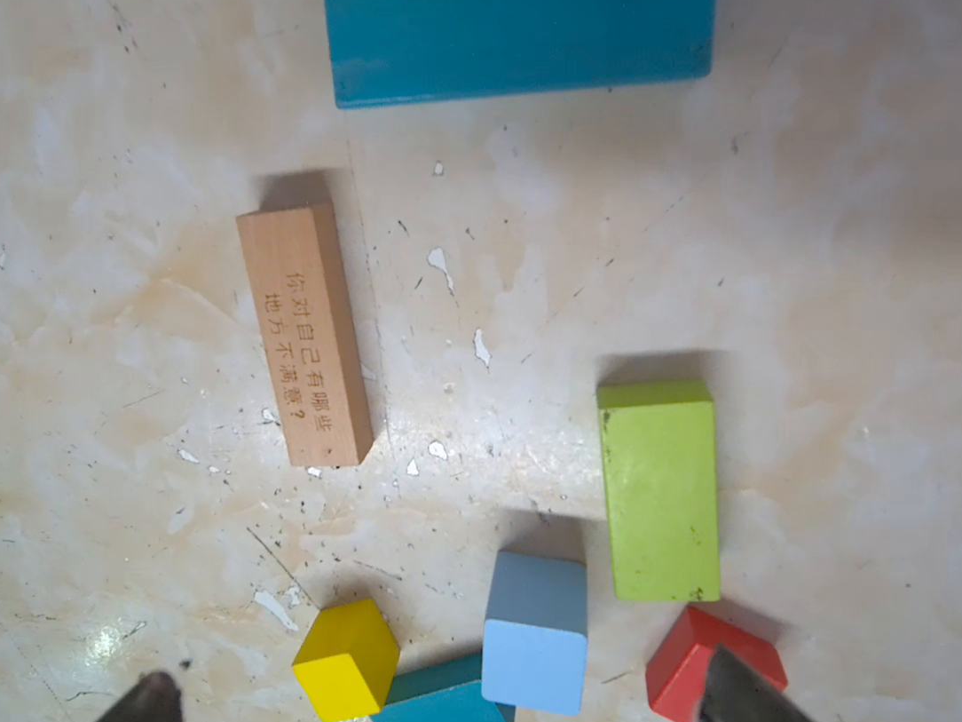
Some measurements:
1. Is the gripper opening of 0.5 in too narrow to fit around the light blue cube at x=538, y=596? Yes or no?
Yes.
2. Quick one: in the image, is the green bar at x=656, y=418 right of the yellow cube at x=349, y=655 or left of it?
right
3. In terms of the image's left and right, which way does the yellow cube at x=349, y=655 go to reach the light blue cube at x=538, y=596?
right
